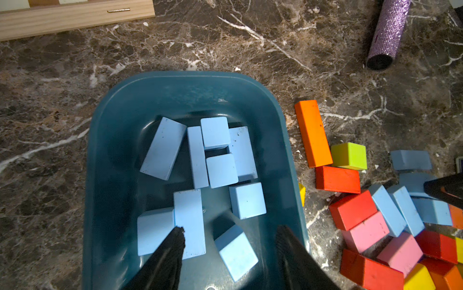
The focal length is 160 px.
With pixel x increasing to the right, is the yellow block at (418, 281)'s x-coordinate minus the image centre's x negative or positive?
positive
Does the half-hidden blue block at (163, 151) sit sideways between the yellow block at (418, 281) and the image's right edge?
no
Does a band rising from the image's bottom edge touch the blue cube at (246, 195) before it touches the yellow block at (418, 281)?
no
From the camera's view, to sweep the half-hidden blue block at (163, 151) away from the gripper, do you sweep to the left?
yes
